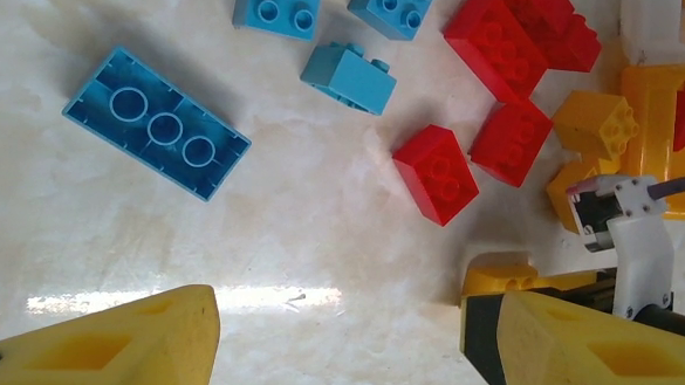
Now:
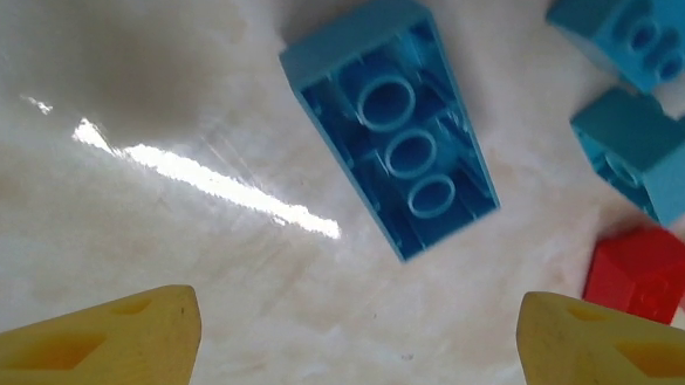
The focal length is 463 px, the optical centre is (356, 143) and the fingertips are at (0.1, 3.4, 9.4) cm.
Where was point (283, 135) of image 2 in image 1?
[99, 157]
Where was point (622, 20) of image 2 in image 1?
[255, 8]
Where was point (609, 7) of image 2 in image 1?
[245, 5]
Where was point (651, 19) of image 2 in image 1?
[268, 1]
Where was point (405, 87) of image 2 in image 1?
[135, 91]
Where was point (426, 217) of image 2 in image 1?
[202, 165]
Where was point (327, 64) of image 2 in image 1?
[77, 94]
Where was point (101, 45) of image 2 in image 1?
out of view
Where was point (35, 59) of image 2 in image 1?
out of view
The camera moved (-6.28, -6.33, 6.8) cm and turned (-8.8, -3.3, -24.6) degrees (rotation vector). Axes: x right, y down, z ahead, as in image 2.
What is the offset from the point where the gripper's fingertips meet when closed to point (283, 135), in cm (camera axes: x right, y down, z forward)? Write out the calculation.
Same point in image 1: (99, 157)
Lens distortion: small
With the camera's turn undone = (99, 157) rotated by (8.8, 3.3, 24.6) degrees = (159, -14)
Disparity in y = -14 - 135 = -149 px
Pixels from centre = -14 - 143 = -157 px
Depth = (focal length · move down - pixels from centre · move ahead) / disparity = (463 · (-6.33) - (-157) · 6.8) / (-149) = (-2930.79 - (-1067.6)) / (-149) = -1863.19 / (-149) = 12.5 cm
Right of the camera = (x - centre x) · depth / focal length = (283 - 356) · 12.5 / 463 = -2.0 cm
Down from the camera = (y - centre y) · depth / focal length = (135 - 143) · 12.5 / 463 = -0.2 cm
From the fingertips = (right, down, depth) - fingertips = (-2.0, -0.2, 12.5) - (0.1, 3.4, 9.4) = (-2.1, -3.6, 3.1) cm
Would closing now pinch that exact spot? no
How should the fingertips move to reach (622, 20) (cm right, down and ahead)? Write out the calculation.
Same point in image 1: (255, 8)
Lens distortion: small
With the camera's turn undone = (255, 8) rotated by (8.8, 3.3, 24.6) degrees = (361, -97)
Disparity in x = 361 - 622 = -261 px
Pixels from centre = 361 - 356 = 5 px
Depth = (focal length · move right - pixels from centre · move ahead) / disparity = (463 · (-6.28) - 5 · 6.8) / (-261) = (-2907.64 - 34) / (-261) = -2941.64 / (-261) = 11.3 cm
Right of the camera = (x - centre x) · depth / focal length = (622 - 356) · 11.3 / 463 = 6.5 cm
Down from the camera = (y - centre y) · depth / focal length = (20 - 143) · 11.3 / 463 = -3.0 cm
From the fingertips = (right, down, depth) - fingertips = (6.5, -3.0, 11.3) - (0.1, 3.4, 9.4) = (6.4, -6.4, 1.9) cm
Would closing now pinch that exact spot? no
